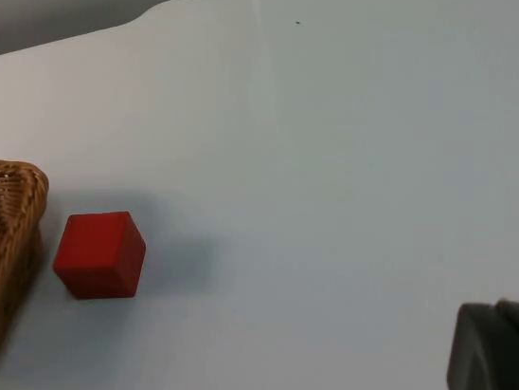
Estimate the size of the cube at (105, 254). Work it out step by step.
Real size ≈ 7.2 cm
Endpoints: (54, 257), (145, 253)
Apparent size = √((145 − 54)² + (257 − 253)²) = 91 px
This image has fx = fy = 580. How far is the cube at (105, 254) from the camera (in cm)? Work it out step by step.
Distance from the camera = focal length × real size / apparent size = 580 × 7.2 / 91 = 45.9 cm
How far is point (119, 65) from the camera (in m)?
0.670
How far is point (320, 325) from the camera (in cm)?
42.1
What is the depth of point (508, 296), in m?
0.415
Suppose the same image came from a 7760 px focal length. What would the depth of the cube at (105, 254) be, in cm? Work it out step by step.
Distance from the camera = focal length × real size / apparent size = 7760 × 7.2 / 91 = 614.0 cm
